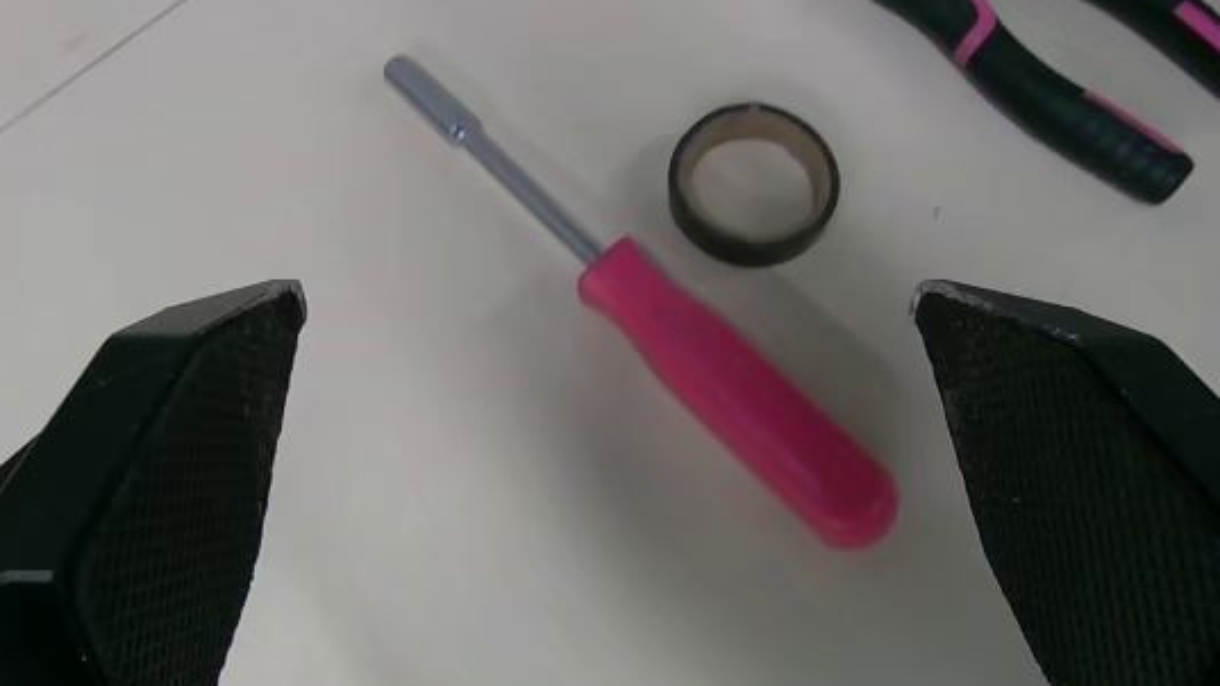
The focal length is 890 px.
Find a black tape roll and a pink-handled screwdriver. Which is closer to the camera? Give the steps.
Black tape roll: pixel (744, 119), depth ~ 23.3 cm
Pink-handled screwdriver: pixel (707, 366), depth ~ 19.7 cm
Depths: 19.7 < 23.3
Answer: pink-handled screwdriver
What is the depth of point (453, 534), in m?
0.204
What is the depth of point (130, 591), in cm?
6.1
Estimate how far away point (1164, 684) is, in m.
0.063
